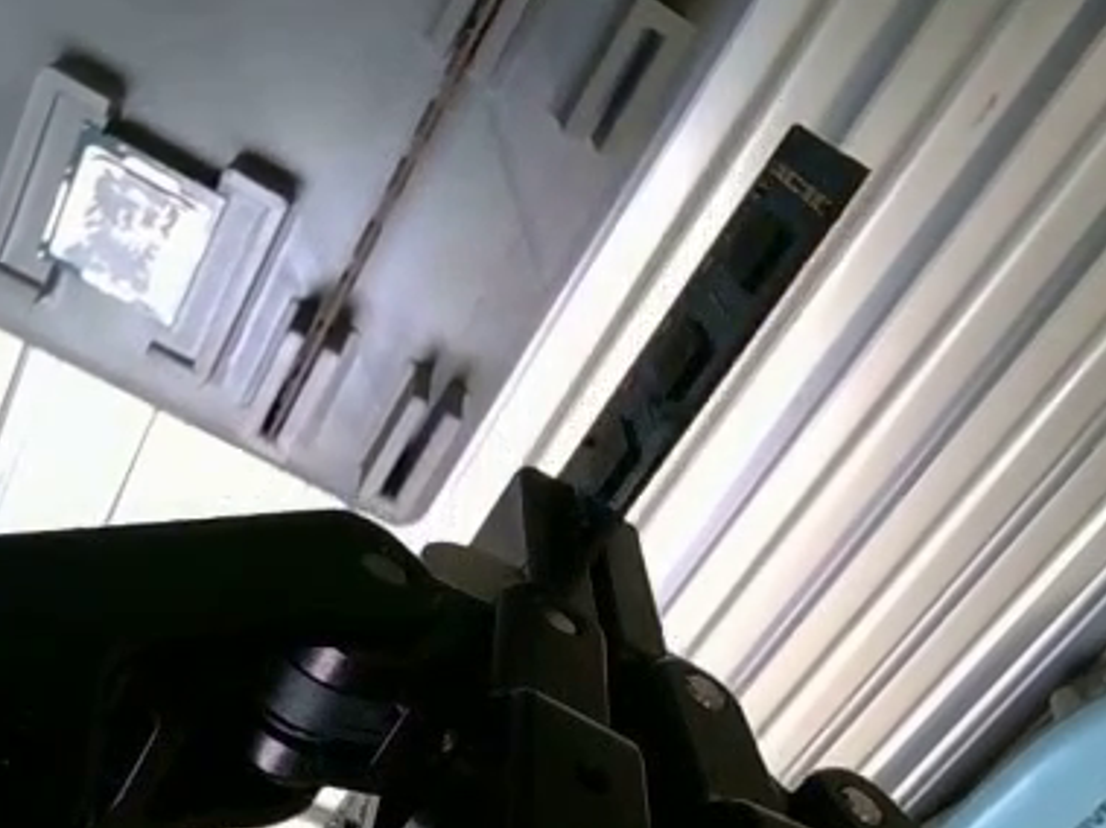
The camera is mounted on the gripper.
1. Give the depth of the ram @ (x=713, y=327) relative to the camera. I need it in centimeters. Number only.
13.8
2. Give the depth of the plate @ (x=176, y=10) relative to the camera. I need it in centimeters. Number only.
27.5
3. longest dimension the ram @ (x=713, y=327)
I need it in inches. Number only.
2.0
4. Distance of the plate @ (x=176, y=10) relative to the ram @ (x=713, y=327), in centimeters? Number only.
20.4
